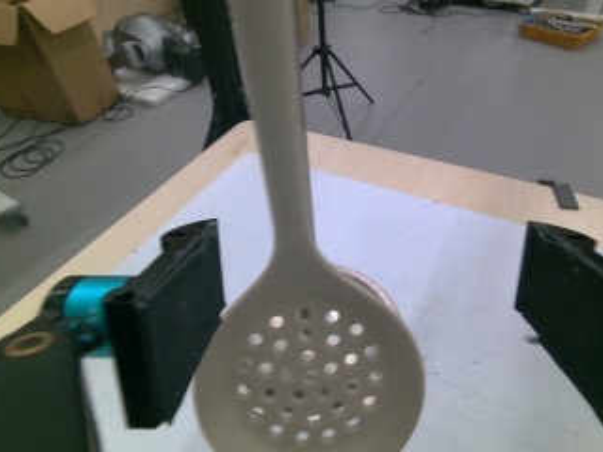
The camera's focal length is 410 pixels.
Is it the surface at (496, 193) or the surface at (475, 272) that's farther from the camera?
Answer:
surface at (496, 193)
distance from camera to the surface at (321, 242) (cm)?
Answer:
41.4
Measure the straight-line distance from the surface at (432, 413) to the surface at (14, 294). [cm]
Answer:
135.7
distance from camera to the surface at (432, 413) (cm)?
Answer:
28.1
Which one is less deep in the scene, the surface at (142, 93) or the surface at (14, 294)?
Answer:
surface at (14, 294)
